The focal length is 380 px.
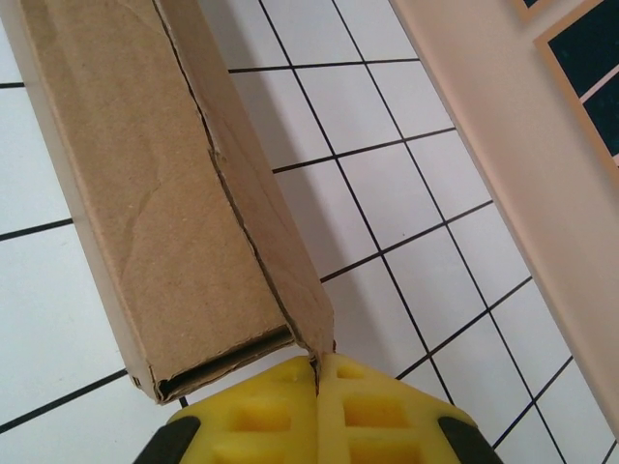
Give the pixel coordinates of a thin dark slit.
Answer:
(227, 360)

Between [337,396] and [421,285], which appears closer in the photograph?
[337,396]

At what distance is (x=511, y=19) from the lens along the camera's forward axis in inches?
16.62

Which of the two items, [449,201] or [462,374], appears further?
[449,201]

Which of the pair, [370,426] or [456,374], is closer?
[370,426]

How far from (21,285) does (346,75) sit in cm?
34.1

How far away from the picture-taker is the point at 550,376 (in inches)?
15.96

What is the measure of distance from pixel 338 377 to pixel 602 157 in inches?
17.59

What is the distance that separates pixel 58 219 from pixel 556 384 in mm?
485

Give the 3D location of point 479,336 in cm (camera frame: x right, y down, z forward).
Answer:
(16.8, 9.9, 37.5)

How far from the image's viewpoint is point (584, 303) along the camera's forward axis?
44.5 cm

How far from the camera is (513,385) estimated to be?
37.6 centimetres

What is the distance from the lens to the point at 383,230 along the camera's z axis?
35.9 centimetres

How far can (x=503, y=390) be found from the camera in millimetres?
367

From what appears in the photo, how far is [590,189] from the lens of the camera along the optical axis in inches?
16.10

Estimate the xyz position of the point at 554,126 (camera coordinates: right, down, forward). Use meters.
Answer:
(0.271, -0.121, 0.418)

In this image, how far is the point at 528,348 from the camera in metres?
0.403

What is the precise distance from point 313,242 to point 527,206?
0.993 feet
